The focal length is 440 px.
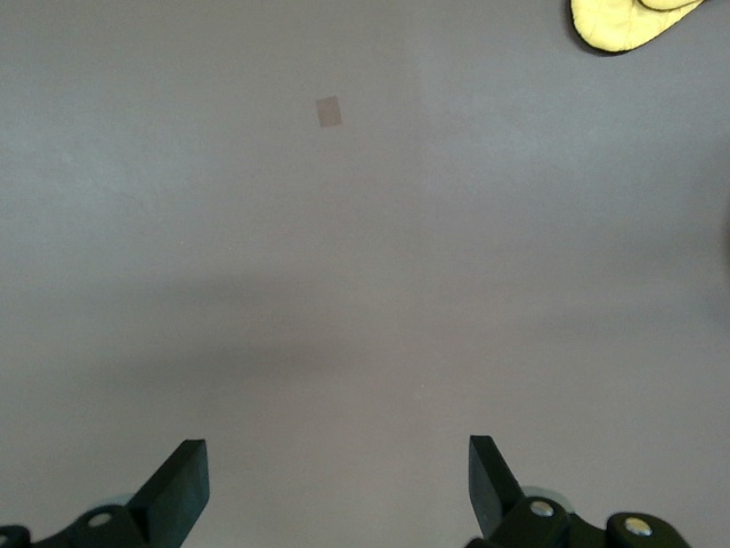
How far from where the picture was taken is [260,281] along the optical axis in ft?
1.678

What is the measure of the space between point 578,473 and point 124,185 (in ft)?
2.117

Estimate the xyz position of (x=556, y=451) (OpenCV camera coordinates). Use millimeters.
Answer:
(234, 215, 547)

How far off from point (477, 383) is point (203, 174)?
0.399 meters

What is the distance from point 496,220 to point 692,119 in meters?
0.234

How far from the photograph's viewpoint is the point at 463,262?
50.5 cm

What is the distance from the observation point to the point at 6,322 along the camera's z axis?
525 mm

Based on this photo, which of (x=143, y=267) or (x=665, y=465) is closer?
(x=143, y=267)

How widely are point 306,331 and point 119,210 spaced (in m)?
0.254

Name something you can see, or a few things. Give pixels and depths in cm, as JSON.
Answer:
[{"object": "oven mitt", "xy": [622, 21], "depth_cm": 44.1}]

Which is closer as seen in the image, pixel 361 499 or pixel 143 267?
pixel 143 267

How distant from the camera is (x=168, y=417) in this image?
54.6cm

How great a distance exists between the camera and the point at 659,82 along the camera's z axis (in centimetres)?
46.7

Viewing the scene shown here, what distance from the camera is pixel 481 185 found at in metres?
0.489

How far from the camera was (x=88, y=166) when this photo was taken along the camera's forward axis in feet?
1.611

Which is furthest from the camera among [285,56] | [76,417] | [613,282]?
[76,417]

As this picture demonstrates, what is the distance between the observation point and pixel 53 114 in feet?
1.577

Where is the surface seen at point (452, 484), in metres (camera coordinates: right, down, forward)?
(0.106, 0.260, 0.557)
